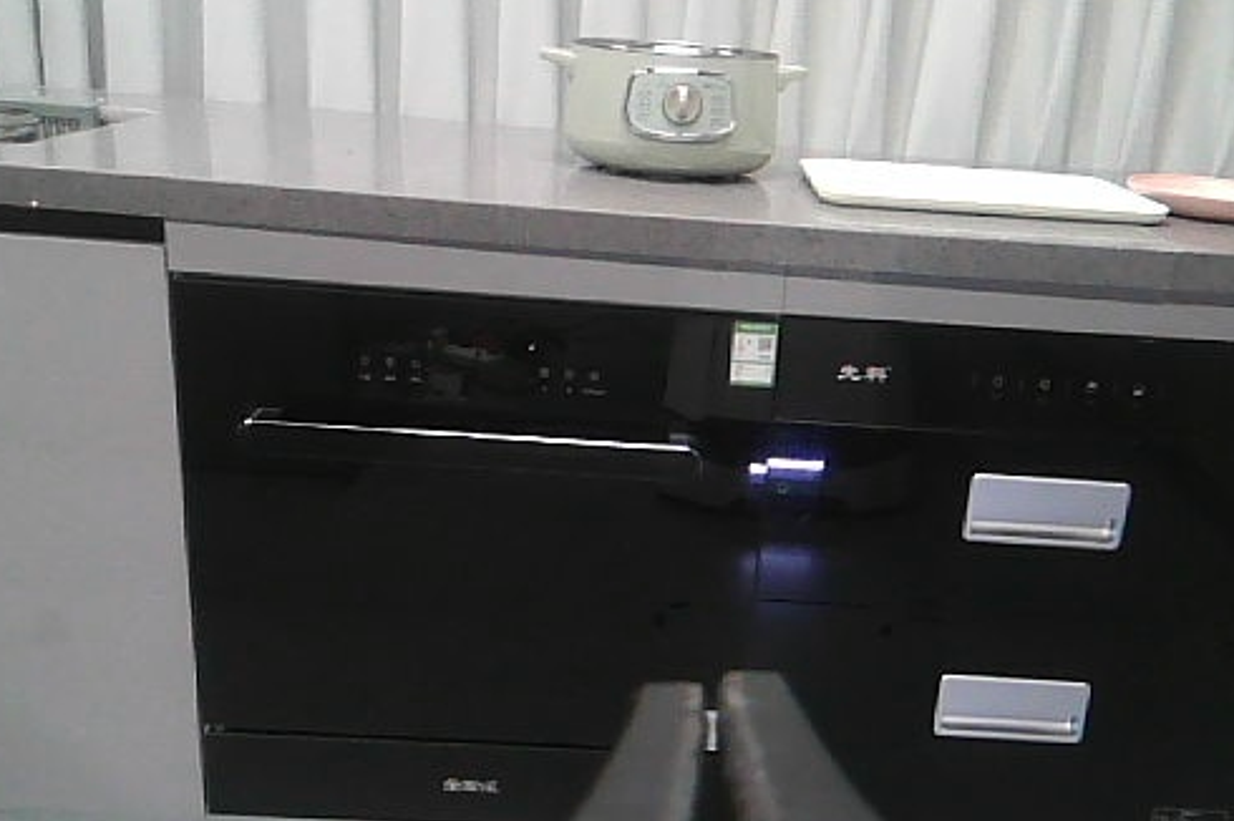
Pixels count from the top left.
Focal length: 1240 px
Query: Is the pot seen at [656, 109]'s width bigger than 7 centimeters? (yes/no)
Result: Yes
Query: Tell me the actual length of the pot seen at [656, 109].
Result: 23 centimeters
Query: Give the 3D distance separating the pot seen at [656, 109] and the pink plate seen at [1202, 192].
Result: 65 centimeters
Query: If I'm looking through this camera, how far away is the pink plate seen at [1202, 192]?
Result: 146 centimeters
